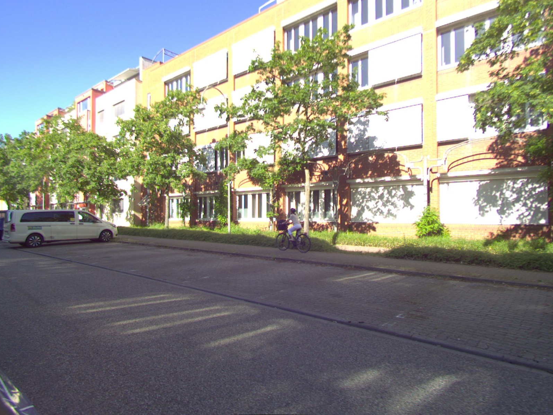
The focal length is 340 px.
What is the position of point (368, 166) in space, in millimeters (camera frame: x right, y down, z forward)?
(4866, -2125, 18378)

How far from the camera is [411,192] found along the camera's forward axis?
17.1 m

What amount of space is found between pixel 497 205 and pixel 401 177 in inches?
164

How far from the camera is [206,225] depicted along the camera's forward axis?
2700 centimetres

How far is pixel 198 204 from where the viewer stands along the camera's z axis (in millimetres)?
28114

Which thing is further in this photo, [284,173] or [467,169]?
[284,173]

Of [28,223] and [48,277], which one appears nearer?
[48,277]

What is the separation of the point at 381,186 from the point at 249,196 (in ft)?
43.4

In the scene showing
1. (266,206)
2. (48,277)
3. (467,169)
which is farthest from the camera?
(266,206)

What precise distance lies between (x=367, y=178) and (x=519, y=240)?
286 inches

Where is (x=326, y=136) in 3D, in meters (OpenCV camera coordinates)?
(2.47, -3.43, 17.24)

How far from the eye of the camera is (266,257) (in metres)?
11.9

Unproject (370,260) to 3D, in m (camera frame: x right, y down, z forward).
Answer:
(3.01, 1.65, 11.11)

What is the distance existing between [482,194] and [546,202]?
2.21m

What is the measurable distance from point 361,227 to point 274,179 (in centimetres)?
594

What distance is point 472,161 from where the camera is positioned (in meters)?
15.2

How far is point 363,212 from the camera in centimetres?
1871

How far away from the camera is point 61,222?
17846mm

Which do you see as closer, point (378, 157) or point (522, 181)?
point (522, 181)

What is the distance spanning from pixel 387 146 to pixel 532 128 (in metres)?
5.83

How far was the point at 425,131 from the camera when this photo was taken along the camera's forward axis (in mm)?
16388

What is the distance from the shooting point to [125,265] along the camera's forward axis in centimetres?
1091

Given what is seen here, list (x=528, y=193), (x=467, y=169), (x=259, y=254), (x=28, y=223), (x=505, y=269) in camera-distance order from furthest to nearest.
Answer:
(x=28, y=223), (x=467, y=169), (x=528, y=193), (x=259, y=254), (x=505, y=269)
